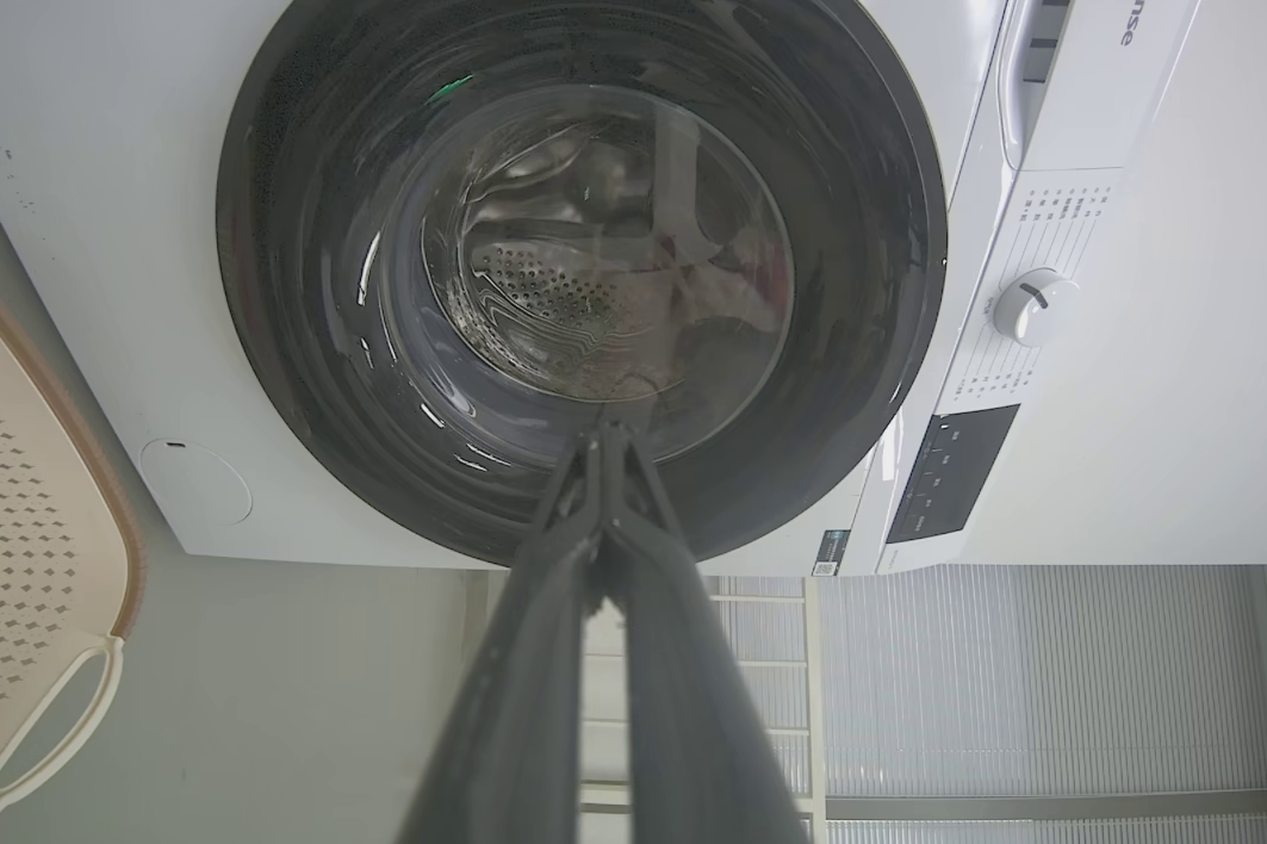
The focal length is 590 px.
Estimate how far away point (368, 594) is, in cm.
114.4
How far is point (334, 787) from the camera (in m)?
1.005
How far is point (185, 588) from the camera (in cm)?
67.0
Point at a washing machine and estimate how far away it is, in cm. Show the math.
Position in the image: (420, 228)
Edge pixels: (36, 284), (1087, 284)
Size in pixels = 1087 - 36 = 1051 px
Physical size ≈ 82.9 cm
Distance from the camera = focal length × physical size / size in pixels = 590 × 82.9 / 1051 = 46.5 cm
